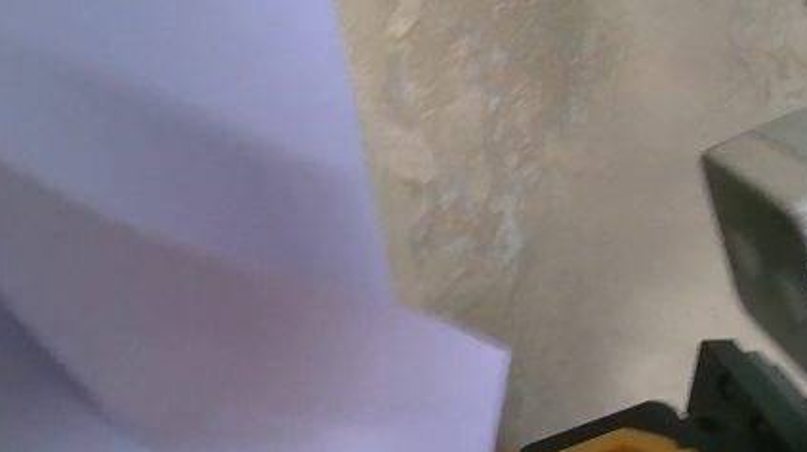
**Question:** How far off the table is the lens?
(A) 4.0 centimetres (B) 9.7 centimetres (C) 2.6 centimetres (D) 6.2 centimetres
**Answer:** (B) 9.7 centimetres

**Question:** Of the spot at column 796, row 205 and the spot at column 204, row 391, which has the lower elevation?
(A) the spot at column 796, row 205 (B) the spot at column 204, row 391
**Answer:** (B) the spot at column 204, row 391

